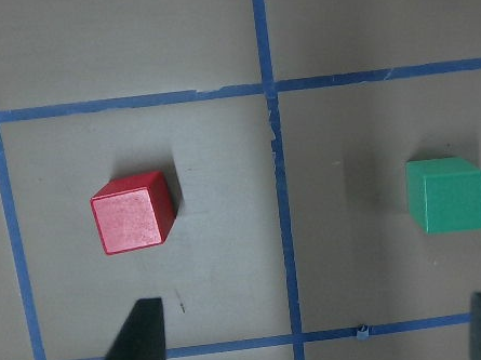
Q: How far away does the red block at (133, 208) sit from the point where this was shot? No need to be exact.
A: 39 cm
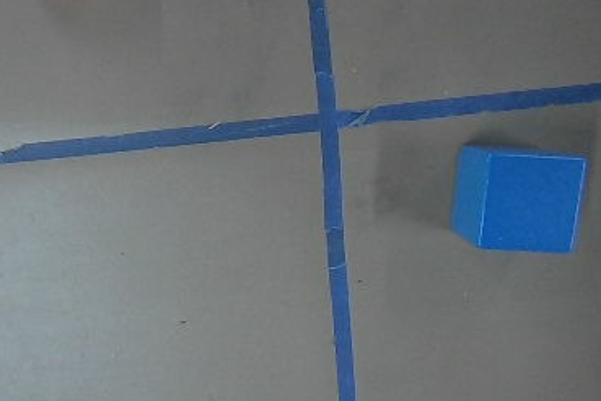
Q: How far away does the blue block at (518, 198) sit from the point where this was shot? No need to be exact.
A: 38 cm
